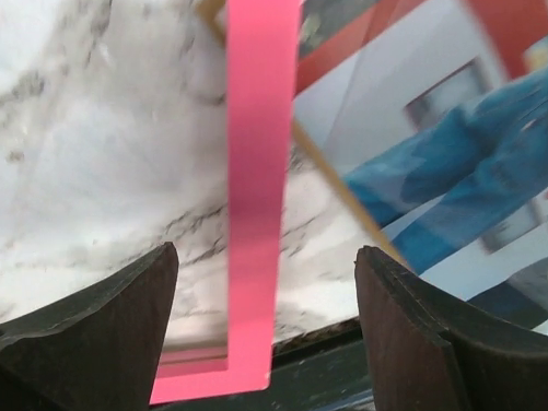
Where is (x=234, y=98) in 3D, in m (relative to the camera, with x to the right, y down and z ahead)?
(-0.012, -0.033, 0.133)

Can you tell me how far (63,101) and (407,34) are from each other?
0.119 metres

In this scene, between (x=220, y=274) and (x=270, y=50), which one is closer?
(x=270, y=50)

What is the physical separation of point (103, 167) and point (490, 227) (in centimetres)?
18.1

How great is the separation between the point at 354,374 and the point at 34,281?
0.646 ft

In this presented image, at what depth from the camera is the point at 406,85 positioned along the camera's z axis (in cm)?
15.7

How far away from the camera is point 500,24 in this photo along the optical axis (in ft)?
0.492

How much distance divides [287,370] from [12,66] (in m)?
0.212

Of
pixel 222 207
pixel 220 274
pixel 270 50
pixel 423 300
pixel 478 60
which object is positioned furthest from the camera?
pixel 220 274

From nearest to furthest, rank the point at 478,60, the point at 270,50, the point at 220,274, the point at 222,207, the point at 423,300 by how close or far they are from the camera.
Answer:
the point at 423,300 < the point at 270,50 < the point at 478,60 < the point at 222,207 < the point at 220,274

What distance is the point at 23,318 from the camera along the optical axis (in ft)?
0.286

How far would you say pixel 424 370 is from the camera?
3.07 inches

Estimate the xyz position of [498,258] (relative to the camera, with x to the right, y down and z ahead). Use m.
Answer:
(0.121, 0.029, 0.226)

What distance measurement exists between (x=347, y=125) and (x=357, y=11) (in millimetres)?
41

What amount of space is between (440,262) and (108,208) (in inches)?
6.40

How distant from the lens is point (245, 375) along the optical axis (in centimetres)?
21.4

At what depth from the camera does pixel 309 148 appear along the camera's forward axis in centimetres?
17.0

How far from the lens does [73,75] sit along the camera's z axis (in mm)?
141

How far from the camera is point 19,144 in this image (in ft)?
0.495

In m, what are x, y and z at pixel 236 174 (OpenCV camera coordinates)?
(-0.013, -0.011, 0.149)

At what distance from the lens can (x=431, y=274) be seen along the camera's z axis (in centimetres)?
22.5

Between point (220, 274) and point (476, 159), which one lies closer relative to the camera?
point (476, 159)

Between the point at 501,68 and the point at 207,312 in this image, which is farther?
the point at 207,312
